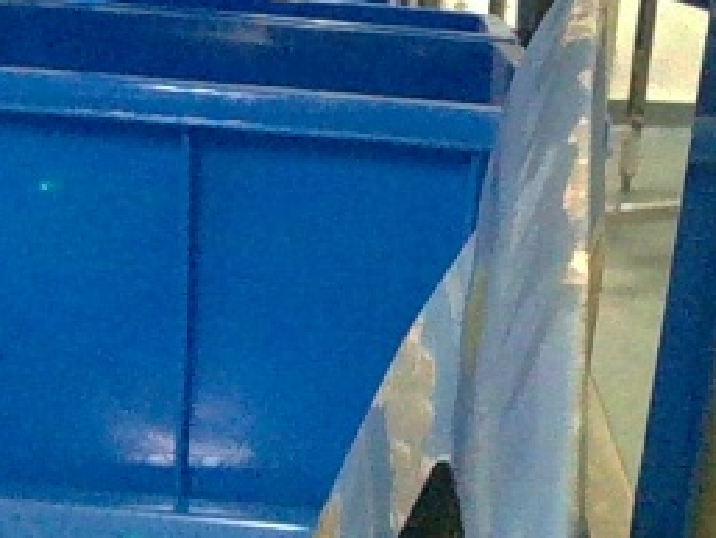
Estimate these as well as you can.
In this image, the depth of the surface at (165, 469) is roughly 424 mm.
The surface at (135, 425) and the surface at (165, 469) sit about 21 mm from each other.
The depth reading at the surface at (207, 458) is 420 mm.
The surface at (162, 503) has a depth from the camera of 421 mm.
